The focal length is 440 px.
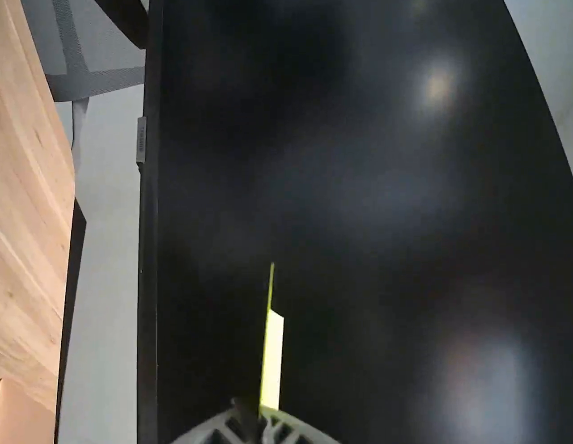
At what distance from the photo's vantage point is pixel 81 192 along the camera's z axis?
2682 millimetres

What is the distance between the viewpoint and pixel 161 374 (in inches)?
10.94

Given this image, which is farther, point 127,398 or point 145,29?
point 127,398

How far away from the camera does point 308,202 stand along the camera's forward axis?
13.39 inches

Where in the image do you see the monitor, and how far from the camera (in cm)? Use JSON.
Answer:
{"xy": [371, 169], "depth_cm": 35.6}

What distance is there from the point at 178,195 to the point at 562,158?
323mm

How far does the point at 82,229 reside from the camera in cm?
277.0

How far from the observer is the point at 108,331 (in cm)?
250.6

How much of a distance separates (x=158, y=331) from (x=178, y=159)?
0.139 metres

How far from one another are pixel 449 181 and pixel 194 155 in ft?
0.668

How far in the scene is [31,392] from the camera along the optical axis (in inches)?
21.58

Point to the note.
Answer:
[272,348]

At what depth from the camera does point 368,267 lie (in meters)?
0.320

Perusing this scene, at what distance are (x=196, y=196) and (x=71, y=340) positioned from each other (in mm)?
2514

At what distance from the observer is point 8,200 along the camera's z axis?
0.529 metres

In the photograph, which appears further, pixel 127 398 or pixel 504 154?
pixel 127 398

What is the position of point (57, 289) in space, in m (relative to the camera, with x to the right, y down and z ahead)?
(-0.384, 0.106, 0.687)

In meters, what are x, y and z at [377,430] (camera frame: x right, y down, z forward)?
(0.062, 0.136, 0.271)

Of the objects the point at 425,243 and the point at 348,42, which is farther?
the point at 348,42
